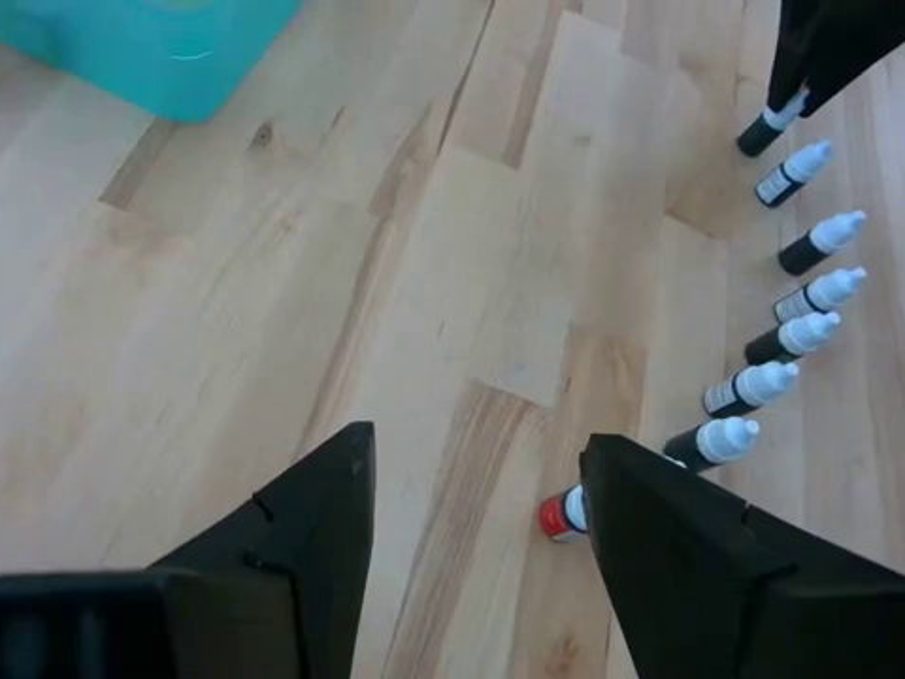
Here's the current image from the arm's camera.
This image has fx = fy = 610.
Input: If the camera rolled a half turn around its lens axis, which side of the image would the small white-capped bottle at (836, 232) be on, left or right? Return JSON.
Output: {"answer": "left"}
Input: If a spotlight crossed the photo starting at the right edge, would it light the small white-capped bottle at (836, 232) after or before lighting the centre? Return JSON.
Output: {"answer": "before"}
